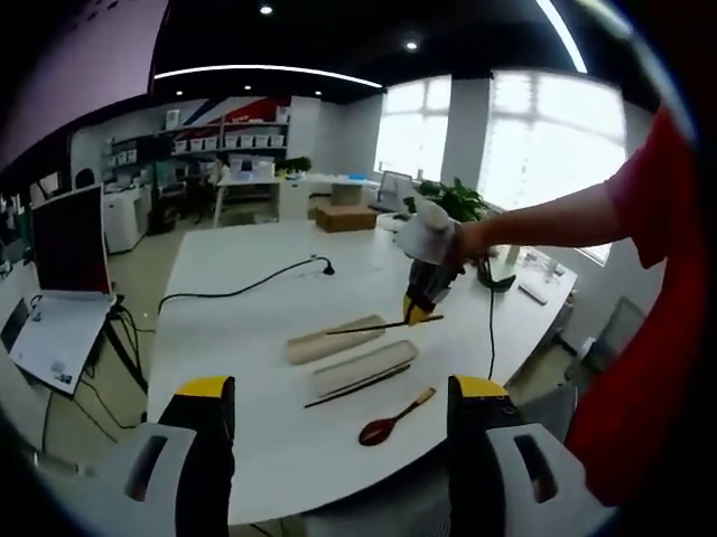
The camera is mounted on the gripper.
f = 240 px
How far are the spot at (232,167) and the spot at (180,171) from each other?
(A) 2.1 feet (B) 4.2 feet
=> (B)
How far are the spot at (416,337) and the spot at (508,367) from each other?
(A) 0.2 feet (B) 0.4 feet (C) 1.7 feet (D) 0.8 feet
=> (D)
How far are the spot at (484,324) and the spot at (266,196) from each other?
(A) 15.6 feet (B) 7.2 feet
=> (A)
How far does the spot at (496,111) lie from the point of view of this shot?
(A) 2.9 feet (B) 4.4 feet (C) 1.9 feet (D) 6.7 feet
=> (D)
Tell me how far into the scene the spot at (484,324) sits, measured from the camera.
(A) 3.7 feet (B) 2.0 feet
=> (B)
Is distance camera to the spot at (232,167) smaller than 33 feet?
(A) No (B) Yes
=> (B)
For this image, determine the depth of the spot at (508,367).
(A) 1.5 feet (B) 0.8 feet
=> (A)
Which has the lower depth value, the spot at (416,337) or the spot at (180,171)?
(A) the spot at (416,337) (B) the spot at (180,171)
=> (A)
